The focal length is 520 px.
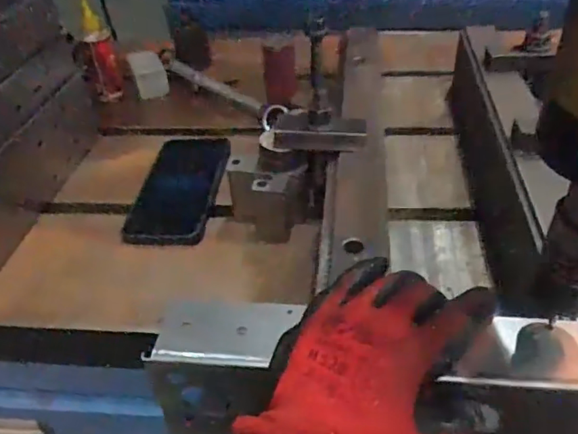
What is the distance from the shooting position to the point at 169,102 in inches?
28.99

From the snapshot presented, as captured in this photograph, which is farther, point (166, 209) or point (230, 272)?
point (166, 209)

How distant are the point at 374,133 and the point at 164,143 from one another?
10.66 inches

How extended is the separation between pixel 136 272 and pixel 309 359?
0.830 ft

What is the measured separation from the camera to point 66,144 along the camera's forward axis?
0.583 m

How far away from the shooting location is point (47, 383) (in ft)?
1.645

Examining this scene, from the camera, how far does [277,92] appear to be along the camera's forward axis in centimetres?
63.1

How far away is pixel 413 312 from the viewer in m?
0.277

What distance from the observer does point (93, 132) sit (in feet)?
2.090

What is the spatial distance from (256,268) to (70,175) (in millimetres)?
266

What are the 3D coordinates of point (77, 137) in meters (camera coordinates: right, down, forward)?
(-0.244, -0.092, 0.603)

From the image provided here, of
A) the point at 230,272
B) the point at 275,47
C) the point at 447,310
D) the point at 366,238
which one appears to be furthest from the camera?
the point at 275,47

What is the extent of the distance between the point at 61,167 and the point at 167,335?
0.338 m

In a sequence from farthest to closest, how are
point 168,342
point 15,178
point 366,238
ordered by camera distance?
1. point 15,178
2. point 366,238
3. point 168,342

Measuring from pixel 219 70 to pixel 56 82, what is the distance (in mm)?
296

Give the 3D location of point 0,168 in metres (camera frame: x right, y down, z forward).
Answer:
(-0.260, -0.044, 0.471)

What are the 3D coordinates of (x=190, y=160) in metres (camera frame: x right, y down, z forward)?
(-0.107, -0.062, 0.568)

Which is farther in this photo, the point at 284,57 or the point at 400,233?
the point at 284,57

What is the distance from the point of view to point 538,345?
0.957 ft

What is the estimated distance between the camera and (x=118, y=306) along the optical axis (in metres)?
0.447

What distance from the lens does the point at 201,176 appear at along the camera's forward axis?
548mm

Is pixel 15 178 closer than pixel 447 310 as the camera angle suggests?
No
